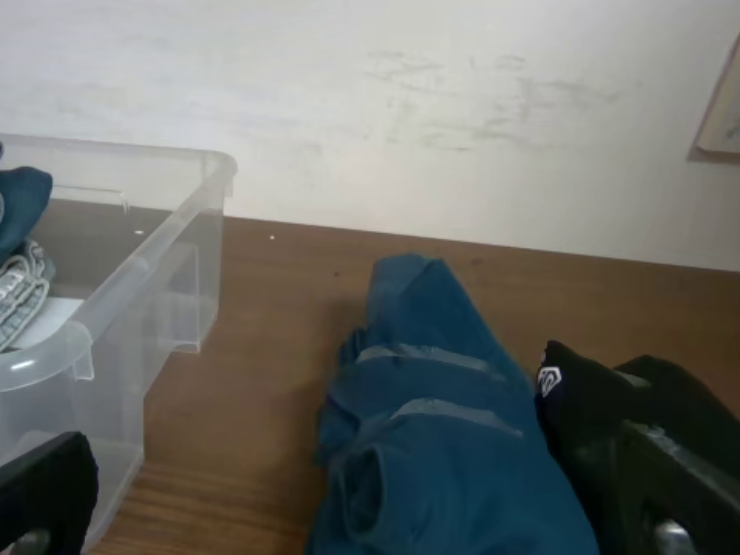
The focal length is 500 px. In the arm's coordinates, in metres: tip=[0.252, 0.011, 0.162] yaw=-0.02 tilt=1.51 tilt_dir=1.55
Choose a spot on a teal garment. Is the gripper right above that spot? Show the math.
Teal garment: pixel (449, 486)
Going straight down, the gripper lands: below the picture
Offset right in the picture ≈ 0.052 m
Offset up in the picture ≈ 0.069 m
Picture right, in the arm's axes = (cos(yaw), sin(yaw)) = (cos(-0.02), sin(-0.02)) = (1.000, -0.020)
Picture up, in the arm's axes = (-sin(yaw), cos(yaw)) = (0.020, 1.000)
Move = offset right * picture right + offset up * picture up = 0.052 * (1.000, -0.020) + 0.069 * (0.020, 1.000) = (0.053, 0.068) m
Goal = tip + move = (0.252, 0.011) + (0.053, 0.068) = (0.305, 0.079) m
Length of the move = sqrt(0.053^2 + 0.068^2) = 0.086 m
Lined up (within 0.02 m)? 0.086 >= 0.02, so no
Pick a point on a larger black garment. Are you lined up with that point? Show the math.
Larger black garment: pixel (592, 398)
Going straight down, the gripper lands: below the picture
Offset right in the picture ≈ 0.165 m
Offset up in the picture ≈ 0.166 m
Picture right, in the arm's axes = (cos(yaw), sin(yaw)) = (cos(-0.02), sin(-0.02)) = (1.000, -0.020)
Picture up, in the arm's axes = (-sin(yaw), cos(yaw)) = (0.020, 1.000)
Move = offset right * picture right + offset up * picture up = 0.165 * (1.000, -0.020) + 0.166 * (0.020, 1.000) = (0.168, 0.163) m
Goal = tip + move = (0.252, 0.011) + (0.168, 0.163) = (0.420, 0.174) m
Length of the move = sqrt(0.168^2 + 0.163^2) = 0.234 m
Lined up (within 0.02 m)? 0.234 >= 0.02, so no
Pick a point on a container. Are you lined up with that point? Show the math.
Container: pixel (110, 356)
Going straight down, the gripper lands: below the picture
Offset right in the picture ≈ -0.108 m
Offset up in the picture ≈ 0.134 m
Picture right, in the arm's axes = (cos(yaw), sin(yaw)) = (cos(-0.02), sin(-0.02)) = (1.000, -0.020)
Picture up, in the arm's axes = (-sin(yaw), cos(yaw)) = (0.020, 1.000)
Move = offset right * picture right + offset up * picture up = -0.108 * (1.000, -0.020) + 0.134 * (0.020, 1.000) = (-0.105, 0.136) m
Goal = tip + move = (0.252, 0.011) + (-0.105, 0.136) = (0.147, 0.147) m
Length of the move = sqrt((-0.105)^2 + 0.136^2) = 0.172 m
Lined up (within 0.02 m)? 0.172 >= 0.02, so no
